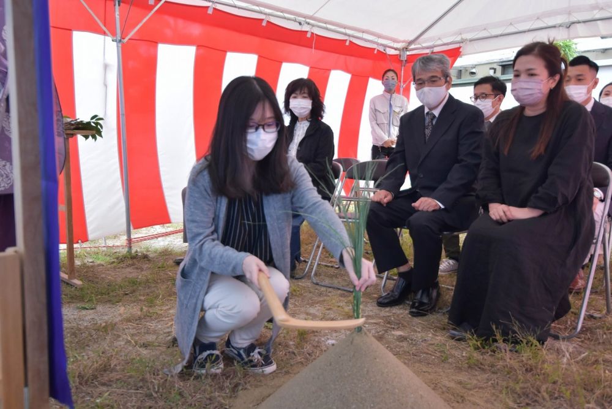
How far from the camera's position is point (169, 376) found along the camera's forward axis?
2002 millimetres

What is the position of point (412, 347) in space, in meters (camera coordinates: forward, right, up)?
(2.49, 0.54, -0.73)

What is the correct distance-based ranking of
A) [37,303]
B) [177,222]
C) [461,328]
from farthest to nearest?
[177,222] > [461,328] > [37,303]

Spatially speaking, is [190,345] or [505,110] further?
[505,110]

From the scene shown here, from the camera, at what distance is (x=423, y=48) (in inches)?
280

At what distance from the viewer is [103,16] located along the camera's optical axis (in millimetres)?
4562

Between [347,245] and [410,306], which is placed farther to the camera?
[410,306]

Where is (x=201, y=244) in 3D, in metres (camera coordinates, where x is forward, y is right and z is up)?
(1.87, -0.40, -0.15)

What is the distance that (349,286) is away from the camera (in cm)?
375

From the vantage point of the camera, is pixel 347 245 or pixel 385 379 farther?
pixel 347 245

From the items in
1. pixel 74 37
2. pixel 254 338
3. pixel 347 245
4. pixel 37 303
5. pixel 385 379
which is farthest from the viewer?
pixel 74 37

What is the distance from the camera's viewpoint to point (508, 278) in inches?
93.4

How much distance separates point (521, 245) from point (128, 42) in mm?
4186

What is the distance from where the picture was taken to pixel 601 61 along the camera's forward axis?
1479 cm

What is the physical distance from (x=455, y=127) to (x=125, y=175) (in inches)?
116

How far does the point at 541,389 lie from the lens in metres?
1.93

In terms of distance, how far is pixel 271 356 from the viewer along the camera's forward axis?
2289mm

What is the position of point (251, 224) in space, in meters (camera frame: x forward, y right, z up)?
(2.04, -0.23, -0.08)

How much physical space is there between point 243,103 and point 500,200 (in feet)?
5.29

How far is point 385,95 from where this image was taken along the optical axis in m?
5.99

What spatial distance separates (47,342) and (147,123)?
4357mm

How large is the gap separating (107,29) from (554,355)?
4.48 meters

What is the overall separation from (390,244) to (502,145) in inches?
36.3
